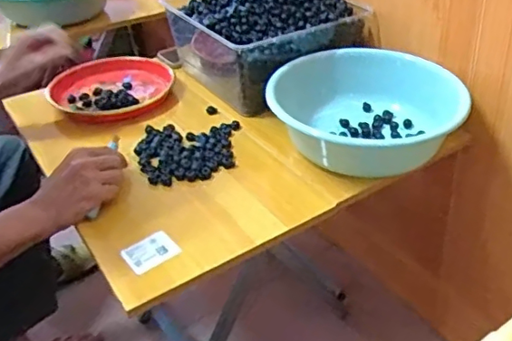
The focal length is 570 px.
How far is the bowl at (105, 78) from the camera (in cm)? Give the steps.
Endpoints: (45, 96), (174, 80)
Real size: about 24.8 cm
Apparent size = sqrt((174 - 45)^2 + (96 - 80)^2) = 130 px
Distance from the camera = focal length * real size / apparent size = 570 * 24.8 / 130 = 108.7 cm
